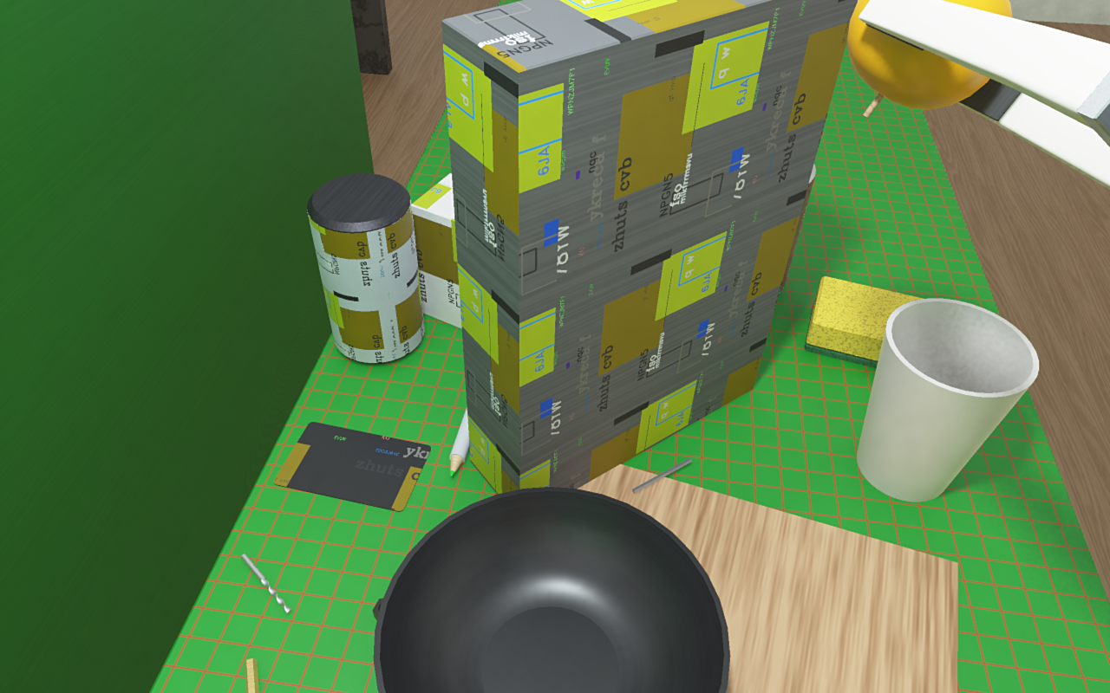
viewer distance to the surface at (x=971, y=411)	45.3 cm
line length the can at (x=368, y=266) to the box at (x=624, y=214)	20.9 cm
the cup at (x=930, y=413) distance from viewpoint	46.4 cm
the can at (x=368, y=266) depth from viewpoint	53.8 cm
